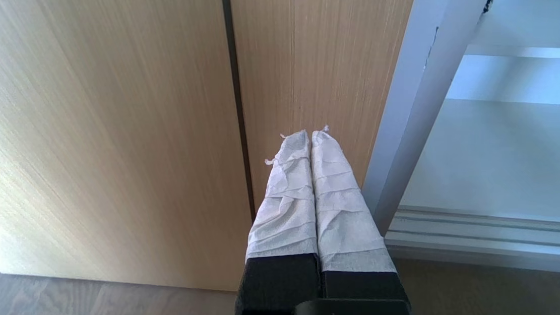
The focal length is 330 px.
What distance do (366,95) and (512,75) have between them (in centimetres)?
105.4

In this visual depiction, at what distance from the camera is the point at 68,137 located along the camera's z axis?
415 mm

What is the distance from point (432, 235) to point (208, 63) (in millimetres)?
716

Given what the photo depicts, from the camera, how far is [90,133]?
0.406 m

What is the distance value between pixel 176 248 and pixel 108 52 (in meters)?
0.403

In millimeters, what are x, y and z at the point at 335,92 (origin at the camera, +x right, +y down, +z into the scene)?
(56, -65, 332)

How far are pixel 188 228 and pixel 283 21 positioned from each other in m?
0.393

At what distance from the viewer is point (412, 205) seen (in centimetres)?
85.9

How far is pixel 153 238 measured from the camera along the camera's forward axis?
594 millimetres

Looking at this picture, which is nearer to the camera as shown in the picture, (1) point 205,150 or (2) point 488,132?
(1) point 205,150

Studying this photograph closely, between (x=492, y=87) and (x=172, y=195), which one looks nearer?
(x=172, y=195)

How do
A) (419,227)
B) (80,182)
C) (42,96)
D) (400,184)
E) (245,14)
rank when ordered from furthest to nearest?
1. (419,227)
2. (400,184)
3. (80,182)
4. (42,96)
5. (245,14)

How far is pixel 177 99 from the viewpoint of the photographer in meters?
0.353

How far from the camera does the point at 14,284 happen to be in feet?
2.703

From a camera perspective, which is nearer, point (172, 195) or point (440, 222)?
point (172, 195)

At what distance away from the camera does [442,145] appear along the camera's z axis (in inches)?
39.94

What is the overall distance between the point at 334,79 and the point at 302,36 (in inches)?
2.17

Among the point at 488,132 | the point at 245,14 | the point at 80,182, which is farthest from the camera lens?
the point at 488,132

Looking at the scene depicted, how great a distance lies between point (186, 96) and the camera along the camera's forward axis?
0.350 metres

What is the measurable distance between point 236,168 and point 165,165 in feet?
0.318

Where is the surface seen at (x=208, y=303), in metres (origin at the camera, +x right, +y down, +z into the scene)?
(-0.165, 0.339, 0.752)

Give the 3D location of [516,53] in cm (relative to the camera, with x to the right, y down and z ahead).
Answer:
(38.7, -17.1, 54.2)

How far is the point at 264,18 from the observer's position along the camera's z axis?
28.3cm
